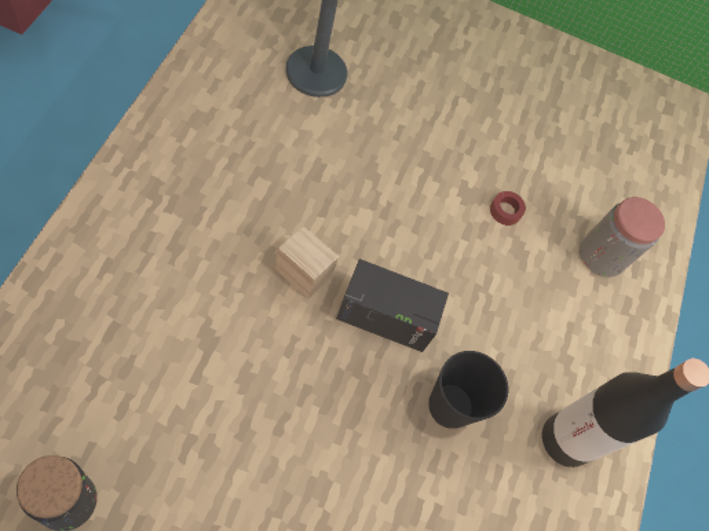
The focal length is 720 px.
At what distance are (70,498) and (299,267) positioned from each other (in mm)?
399

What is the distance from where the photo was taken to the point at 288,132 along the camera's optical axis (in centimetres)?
115.0

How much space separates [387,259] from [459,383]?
0.213 metres

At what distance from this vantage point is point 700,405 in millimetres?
1849

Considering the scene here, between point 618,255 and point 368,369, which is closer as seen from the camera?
point 368,369

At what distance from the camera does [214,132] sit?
1125 millimetres

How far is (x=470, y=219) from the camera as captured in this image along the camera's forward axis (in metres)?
1.137

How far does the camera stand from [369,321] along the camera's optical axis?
3.249 feet

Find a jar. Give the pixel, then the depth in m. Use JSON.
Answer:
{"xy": [57, 493], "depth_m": 0.754}

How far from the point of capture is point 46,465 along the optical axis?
76.4 cm

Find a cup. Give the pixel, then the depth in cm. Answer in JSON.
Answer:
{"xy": [468, 389], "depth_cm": 99.3}

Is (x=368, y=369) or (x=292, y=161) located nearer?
(x=368, y=369)

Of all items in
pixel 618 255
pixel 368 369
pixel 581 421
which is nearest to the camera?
pixel 581 421

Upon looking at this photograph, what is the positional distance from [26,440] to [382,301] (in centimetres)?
47.6

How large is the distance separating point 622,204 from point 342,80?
486 mm

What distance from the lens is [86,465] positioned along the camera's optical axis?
34.55 inches

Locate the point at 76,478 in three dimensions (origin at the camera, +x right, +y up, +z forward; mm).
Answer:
(-296, -226, 763)

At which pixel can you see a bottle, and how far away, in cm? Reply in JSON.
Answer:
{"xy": [618, 413], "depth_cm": 82.0}

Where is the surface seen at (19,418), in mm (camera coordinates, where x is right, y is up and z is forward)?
(-414, -190, 888)

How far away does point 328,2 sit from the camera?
1059 mm
